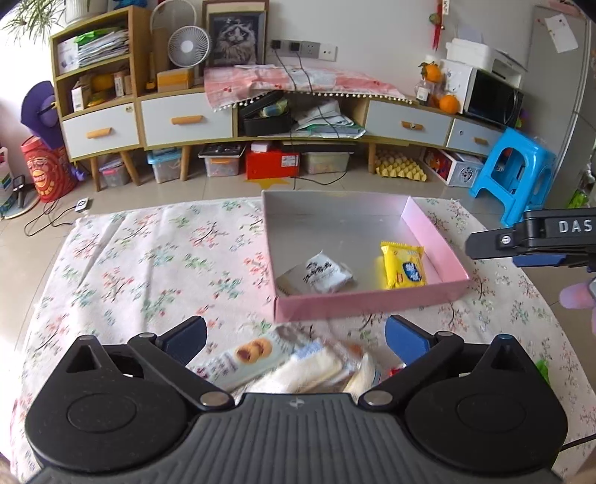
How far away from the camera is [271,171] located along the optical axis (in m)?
1.150

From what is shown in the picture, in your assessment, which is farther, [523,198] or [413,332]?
[523,198]

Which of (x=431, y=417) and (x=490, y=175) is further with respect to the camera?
(x=490, y=175)

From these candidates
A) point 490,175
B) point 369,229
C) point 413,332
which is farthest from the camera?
point 490,175

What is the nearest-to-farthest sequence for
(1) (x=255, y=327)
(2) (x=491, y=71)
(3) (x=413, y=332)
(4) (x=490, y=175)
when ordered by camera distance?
1. (3) (x=413, y=332)
2. (1) (x=255, y=327)
3. (2) (x=491, y=71)
4. (4) (x=490, y=175)

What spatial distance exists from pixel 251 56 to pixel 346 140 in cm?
58.2

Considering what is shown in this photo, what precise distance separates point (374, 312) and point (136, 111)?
3.521 ft

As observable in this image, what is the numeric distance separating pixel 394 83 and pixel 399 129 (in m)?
0.321

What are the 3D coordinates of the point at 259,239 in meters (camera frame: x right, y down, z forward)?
(-0.050, -0.020, 0.387)

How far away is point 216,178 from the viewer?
1.155m

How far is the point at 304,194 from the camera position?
41.3 cm

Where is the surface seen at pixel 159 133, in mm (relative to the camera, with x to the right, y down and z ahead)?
(-535, -474, 931)

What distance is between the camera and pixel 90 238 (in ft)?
1.166

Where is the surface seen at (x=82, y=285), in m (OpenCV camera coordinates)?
(-0.288, 0.043, 0.293)

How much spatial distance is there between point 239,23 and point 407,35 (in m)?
0.826

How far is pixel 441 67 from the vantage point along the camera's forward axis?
1050 millimetres

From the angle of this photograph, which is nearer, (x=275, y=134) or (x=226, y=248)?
(x=226, y=248)

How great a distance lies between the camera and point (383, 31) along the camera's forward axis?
984mm

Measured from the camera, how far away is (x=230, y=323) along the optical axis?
0.934 feet

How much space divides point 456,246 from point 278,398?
0.463 m

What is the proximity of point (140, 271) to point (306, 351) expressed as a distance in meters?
0.236

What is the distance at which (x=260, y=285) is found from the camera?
0.328m

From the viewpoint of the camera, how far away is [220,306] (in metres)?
0.299
